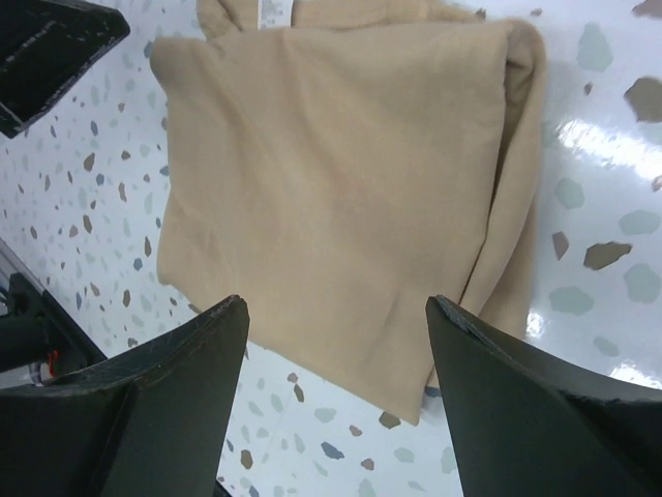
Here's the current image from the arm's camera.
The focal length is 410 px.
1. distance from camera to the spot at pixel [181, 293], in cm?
36.8 centimeters
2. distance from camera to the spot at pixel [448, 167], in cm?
20.9 centimeters
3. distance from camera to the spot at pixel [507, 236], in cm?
20.1 centimeters
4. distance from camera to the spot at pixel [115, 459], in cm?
6.3 centimeters
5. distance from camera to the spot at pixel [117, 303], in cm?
42.9 centimeters
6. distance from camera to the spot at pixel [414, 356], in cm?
23.9 centimeters
